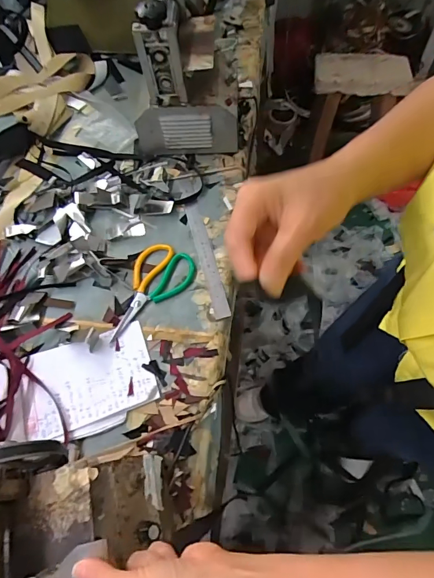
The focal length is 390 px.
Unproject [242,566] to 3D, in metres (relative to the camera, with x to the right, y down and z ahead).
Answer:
(0.020, 0.215, 0.320)

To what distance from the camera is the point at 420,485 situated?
1.164 meters

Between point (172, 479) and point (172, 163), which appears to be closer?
point (172, 479)

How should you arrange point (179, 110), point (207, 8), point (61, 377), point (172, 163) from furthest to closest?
point (207, 8) > point (172, 163) > point (179, 110) > point (61, 377)

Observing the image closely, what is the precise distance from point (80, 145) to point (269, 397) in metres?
0.898

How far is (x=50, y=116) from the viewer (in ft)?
2.698

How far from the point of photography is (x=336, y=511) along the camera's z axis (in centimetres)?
115.1

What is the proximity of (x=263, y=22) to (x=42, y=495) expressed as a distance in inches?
50.43

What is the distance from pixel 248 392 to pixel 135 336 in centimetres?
69.5

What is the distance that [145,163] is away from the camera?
807 mm

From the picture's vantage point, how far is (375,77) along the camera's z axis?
4.333 feet

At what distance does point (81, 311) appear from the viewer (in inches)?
26.86

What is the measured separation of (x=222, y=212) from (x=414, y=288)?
18.88 inches

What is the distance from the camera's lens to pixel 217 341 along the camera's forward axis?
634 millimetres

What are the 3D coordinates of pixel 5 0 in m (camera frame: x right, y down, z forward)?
(-0.544, -0.745, 0.950)

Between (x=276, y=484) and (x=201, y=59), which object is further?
(x=276, y=484)

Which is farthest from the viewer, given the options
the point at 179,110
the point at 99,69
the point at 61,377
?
the point at 99,69

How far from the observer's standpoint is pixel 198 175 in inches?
31.01

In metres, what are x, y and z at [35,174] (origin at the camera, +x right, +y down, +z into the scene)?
(-0.384, -0.245, 0.810)

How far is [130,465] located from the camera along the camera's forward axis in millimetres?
456

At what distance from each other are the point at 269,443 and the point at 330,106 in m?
1.240

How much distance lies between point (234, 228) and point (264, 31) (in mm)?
1169

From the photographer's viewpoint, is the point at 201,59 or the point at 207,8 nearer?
the point at 201,59
